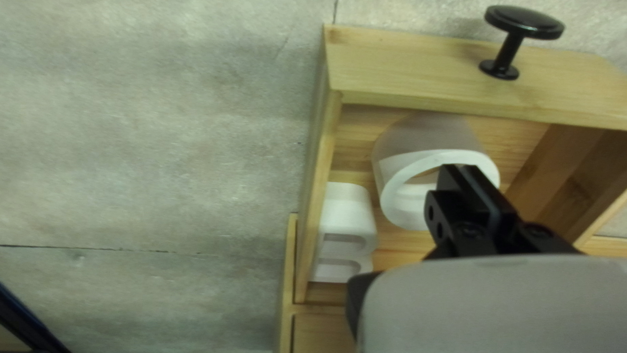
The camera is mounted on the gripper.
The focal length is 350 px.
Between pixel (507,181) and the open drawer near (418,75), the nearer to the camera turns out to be the open drawer near (418,75).
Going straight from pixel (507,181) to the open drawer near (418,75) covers 147 mm.
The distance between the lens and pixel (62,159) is 244 mm.
